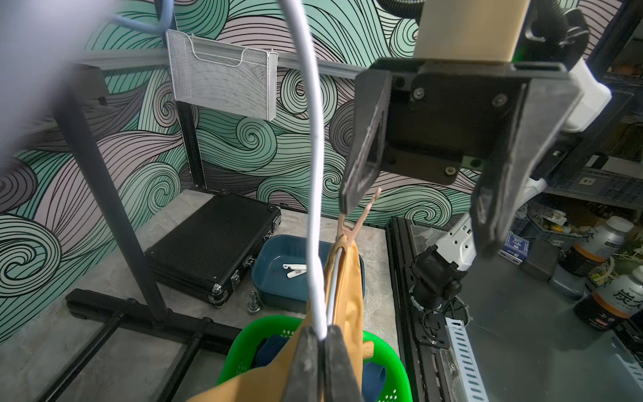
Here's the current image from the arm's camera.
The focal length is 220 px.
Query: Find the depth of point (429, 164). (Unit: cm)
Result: 15.7 centimeters
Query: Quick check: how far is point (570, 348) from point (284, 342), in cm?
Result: 63.5 centimeters
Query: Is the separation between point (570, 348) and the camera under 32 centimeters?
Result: No
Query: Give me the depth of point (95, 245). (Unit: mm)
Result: 539 millimeters
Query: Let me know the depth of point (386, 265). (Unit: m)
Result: 0.623 meters
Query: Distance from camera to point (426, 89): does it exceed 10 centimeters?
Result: Yes
